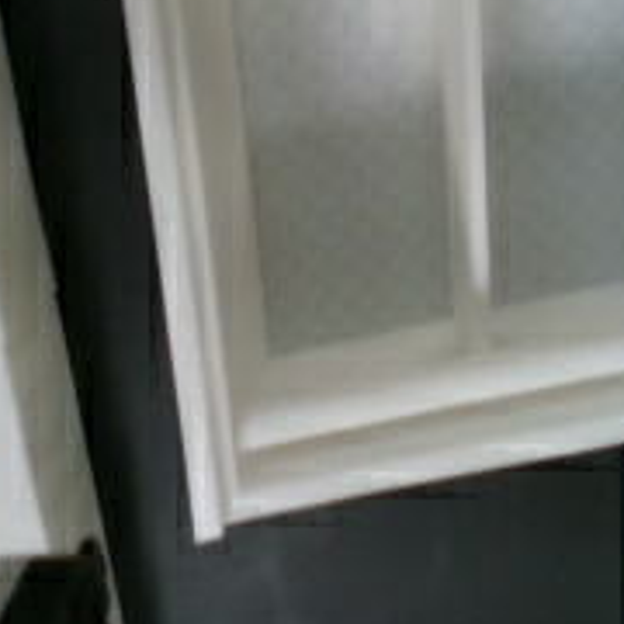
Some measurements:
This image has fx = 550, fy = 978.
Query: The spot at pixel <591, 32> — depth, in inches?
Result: approx. 6.4 in
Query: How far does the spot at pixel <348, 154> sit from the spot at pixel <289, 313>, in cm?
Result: approx. 3.6 cm
